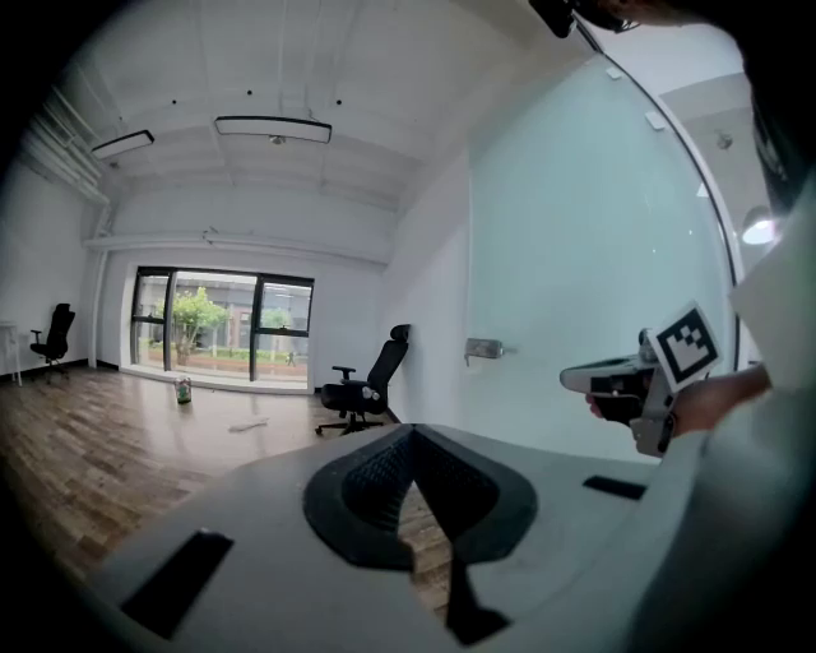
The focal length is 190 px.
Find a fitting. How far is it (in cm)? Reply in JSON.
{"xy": [483, 348], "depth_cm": 71.7}
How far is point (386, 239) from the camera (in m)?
2.76
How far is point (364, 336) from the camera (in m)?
2.81
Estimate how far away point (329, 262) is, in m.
2.60
